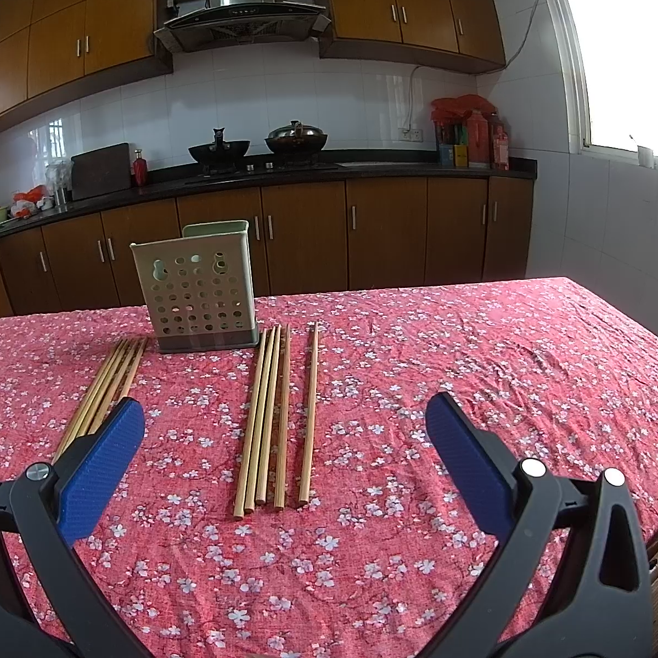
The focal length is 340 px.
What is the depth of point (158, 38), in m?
1.25
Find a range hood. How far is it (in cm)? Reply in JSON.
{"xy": [245, 12], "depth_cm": 116.7}
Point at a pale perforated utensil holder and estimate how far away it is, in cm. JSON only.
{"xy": [196, 282], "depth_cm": 36.8}
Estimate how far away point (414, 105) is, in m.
1.80
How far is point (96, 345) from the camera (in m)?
0.43
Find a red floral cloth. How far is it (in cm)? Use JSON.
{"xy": [361, 572], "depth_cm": 15.4}
